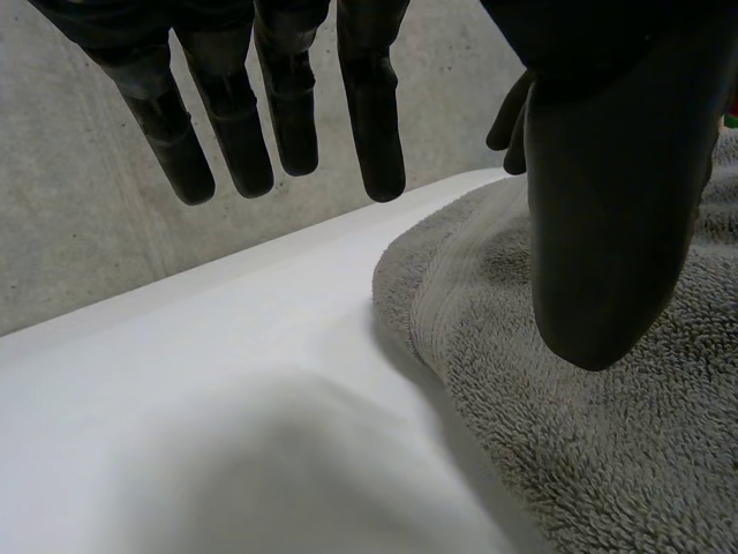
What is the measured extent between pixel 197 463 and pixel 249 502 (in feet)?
0.14

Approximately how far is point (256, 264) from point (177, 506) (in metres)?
0.41

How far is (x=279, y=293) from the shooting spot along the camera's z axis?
426 mm

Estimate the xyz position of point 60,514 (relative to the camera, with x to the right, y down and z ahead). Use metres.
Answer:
(-0.133, 0.100, 0.192)

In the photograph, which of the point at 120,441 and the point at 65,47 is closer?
the point at 120,441

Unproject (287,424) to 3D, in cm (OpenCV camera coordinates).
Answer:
(-4.0, 6.9, 21.9)

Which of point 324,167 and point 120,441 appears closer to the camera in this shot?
point 120,441

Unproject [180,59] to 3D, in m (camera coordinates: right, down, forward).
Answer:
(-0.254, -0.297, 0.602)

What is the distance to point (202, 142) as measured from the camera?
2.073 feet

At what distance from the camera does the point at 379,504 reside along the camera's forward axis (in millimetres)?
160

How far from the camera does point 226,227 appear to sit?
2.196 ft

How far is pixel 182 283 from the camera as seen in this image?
56.8 centimetres

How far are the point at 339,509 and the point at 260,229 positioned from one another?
585mm

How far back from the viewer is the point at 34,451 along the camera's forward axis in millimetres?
247

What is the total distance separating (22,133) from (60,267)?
157mm

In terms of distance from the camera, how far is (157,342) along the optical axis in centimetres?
37.3

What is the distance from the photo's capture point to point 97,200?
0.56 meters

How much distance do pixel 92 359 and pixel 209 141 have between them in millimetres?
374

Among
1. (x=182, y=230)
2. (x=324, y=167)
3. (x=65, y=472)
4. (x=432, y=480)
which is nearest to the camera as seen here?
(x=432, y=480)

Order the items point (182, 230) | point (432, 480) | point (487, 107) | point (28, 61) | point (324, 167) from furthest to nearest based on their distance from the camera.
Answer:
point (487, 107) → point (324, 167) → point (182, 230) → point (28, 61) → point (432, 480)

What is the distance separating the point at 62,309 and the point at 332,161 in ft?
1.47

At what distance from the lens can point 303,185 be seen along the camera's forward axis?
2.424 ft
